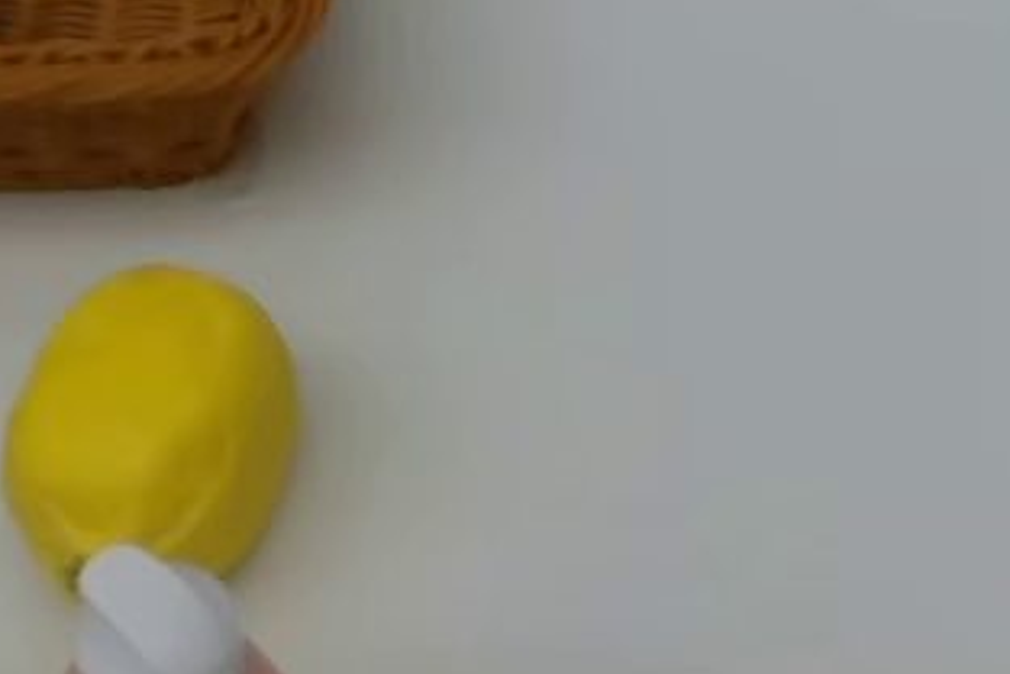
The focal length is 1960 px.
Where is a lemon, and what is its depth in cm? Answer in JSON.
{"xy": [156, 411], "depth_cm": 43.9}
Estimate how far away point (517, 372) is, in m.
0.513
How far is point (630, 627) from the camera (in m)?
0.461
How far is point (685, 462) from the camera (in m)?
0.493
